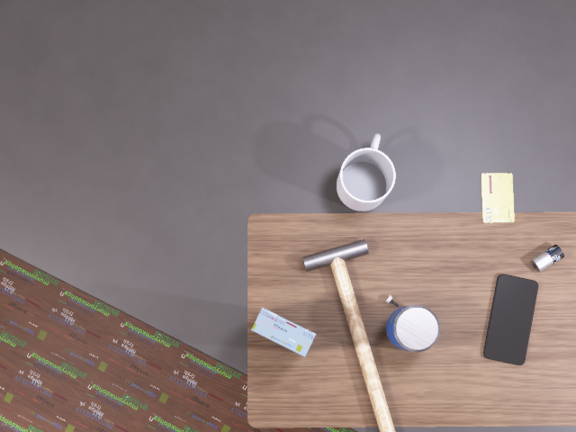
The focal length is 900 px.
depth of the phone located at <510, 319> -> I'd say 1.52 m.
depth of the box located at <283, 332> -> I'd say 1.35 m.
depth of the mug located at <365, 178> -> I'd say 1.55 m.
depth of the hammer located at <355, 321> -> I'd say 1.50 m.
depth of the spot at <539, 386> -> I'd say 1.51 m.
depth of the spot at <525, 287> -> I'd say 1.52 m.
